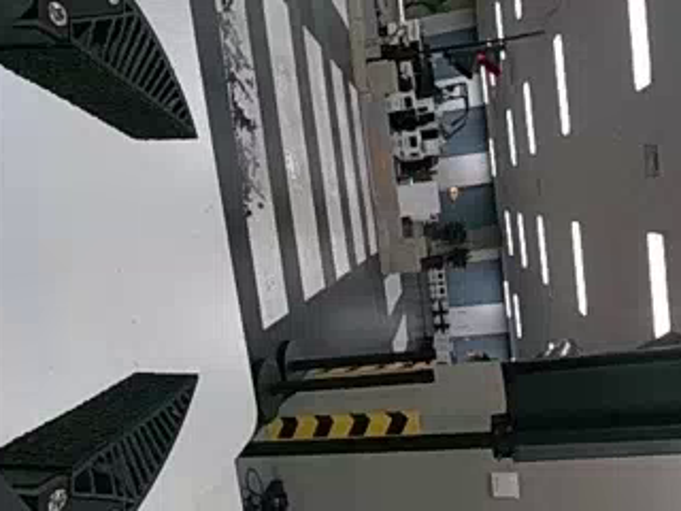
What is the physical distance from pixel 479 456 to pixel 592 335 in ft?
14.433

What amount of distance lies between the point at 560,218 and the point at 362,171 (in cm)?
313.2

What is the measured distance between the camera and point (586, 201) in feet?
17.967

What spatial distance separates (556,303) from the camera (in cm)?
761.6

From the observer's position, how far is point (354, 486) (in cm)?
236.3

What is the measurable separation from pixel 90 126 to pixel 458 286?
1451.4 cm

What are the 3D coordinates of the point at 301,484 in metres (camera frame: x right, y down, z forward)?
(-0.205, 1.201, 2.431)

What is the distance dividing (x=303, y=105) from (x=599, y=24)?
10.195 feet

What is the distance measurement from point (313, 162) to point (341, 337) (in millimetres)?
1532

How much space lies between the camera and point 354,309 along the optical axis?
471.2 cm

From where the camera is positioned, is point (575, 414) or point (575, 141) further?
point (575, 141)

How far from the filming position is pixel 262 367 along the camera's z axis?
2398 millimetres

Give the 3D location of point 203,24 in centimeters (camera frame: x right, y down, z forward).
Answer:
(-66.2, -111.8, 224.6)

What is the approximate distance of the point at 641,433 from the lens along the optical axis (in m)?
1.302

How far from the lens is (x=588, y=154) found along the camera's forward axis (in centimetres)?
515.9

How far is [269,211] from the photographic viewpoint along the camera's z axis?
280.5 cm

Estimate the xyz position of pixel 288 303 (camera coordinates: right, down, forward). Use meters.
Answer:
(-0.327, 0.303, 2.953)

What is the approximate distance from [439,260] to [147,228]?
14.290 metres

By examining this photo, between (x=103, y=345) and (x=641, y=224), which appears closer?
(x=103, y=345)

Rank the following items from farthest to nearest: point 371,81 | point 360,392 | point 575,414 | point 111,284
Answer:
1. point 371,81
2. point 360,392
3. point 575,414
4. point 111,284

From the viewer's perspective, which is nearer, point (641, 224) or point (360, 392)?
point (360, 392)

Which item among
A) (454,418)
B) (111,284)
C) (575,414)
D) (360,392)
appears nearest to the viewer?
(111,284)

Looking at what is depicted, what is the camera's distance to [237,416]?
61.5cm
